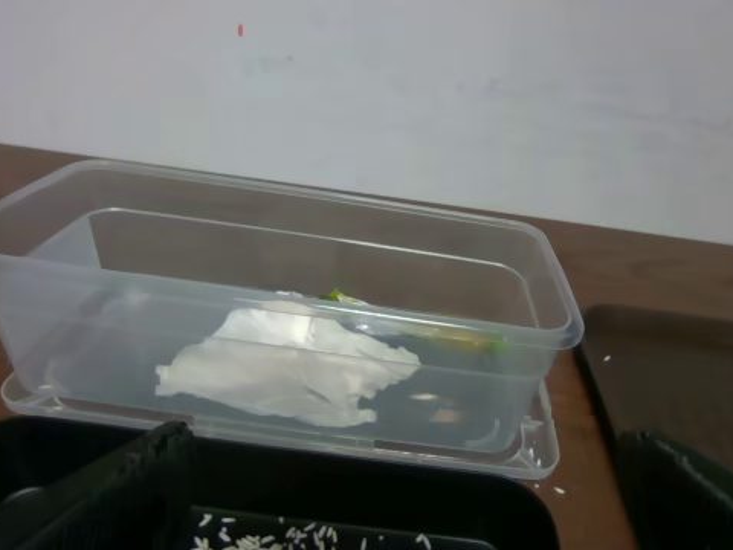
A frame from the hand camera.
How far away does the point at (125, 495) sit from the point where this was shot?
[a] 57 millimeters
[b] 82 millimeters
b
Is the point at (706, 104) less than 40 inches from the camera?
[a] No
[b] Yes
b
